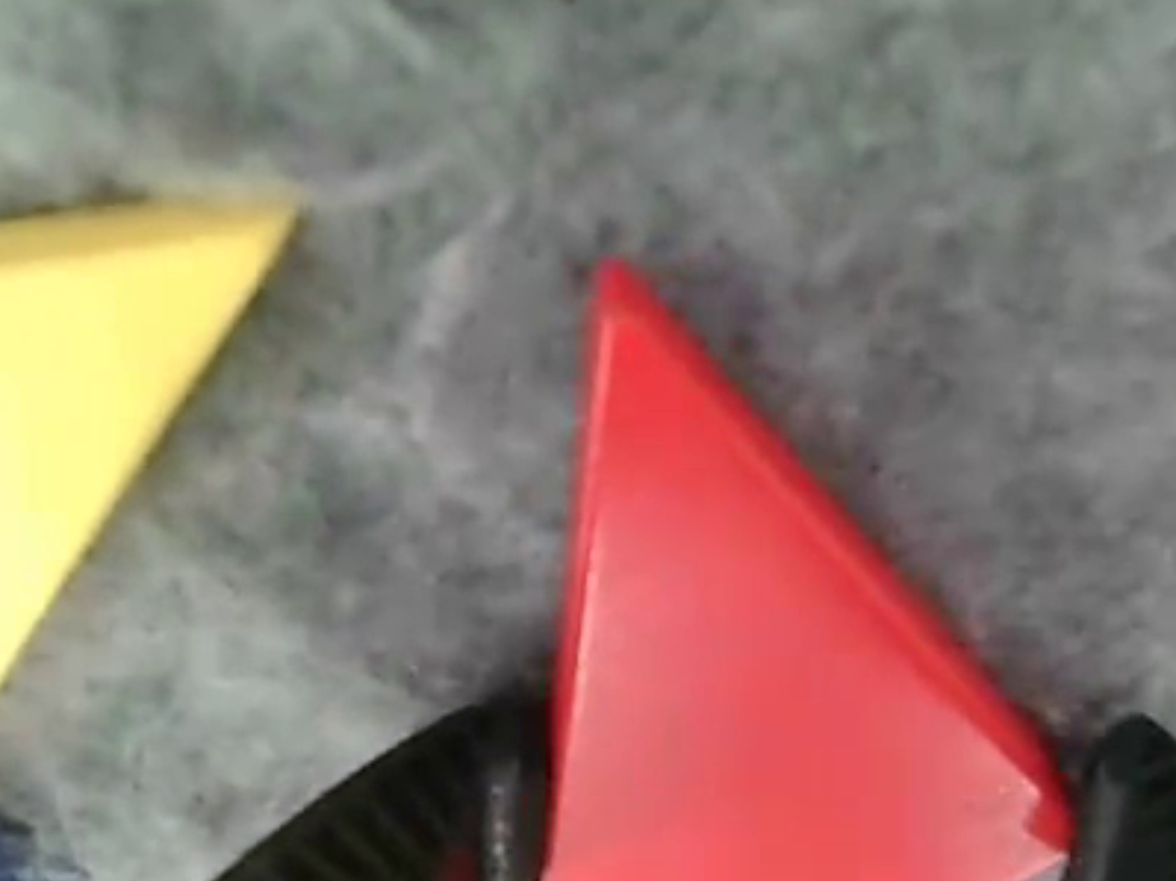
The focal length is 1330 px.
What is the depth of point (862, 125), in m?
0.091
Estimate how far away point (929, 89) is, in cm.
9.0
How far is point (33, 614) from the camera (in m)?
0.109
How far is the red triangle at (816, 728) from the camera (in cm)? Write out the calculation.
Actual size: about 4.3 cm
Endpoints: (558, 701), (1042, 752)
Size in pixels = sqrt((1042 - 558)^2 + (752 - 701)^2) = 487 px
Distance = focal length * actual size / size in pixels = 1330 * 4.3 / 487 = 11.7 cm
